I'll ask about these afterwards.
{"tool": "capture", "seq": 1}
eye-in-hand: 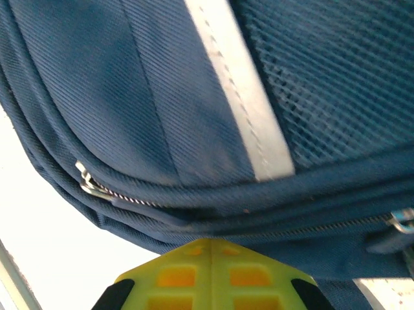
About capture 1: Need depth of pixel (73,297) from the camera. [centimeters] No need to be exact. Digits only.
22
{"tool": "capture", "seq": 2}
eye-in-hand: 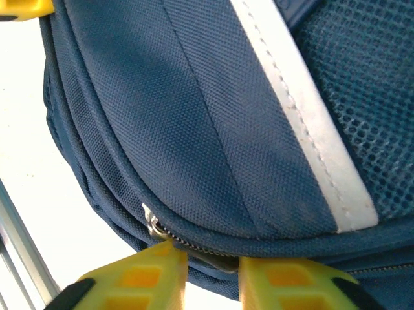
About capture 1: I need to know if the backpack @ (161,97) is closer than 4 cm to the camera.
No.
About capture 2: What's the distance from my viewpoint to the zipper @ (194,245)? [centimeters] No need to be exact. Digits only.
7
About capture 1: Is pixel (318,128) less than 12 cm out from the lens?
Yes.
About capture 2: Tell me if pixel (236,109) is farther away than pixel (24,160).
No.
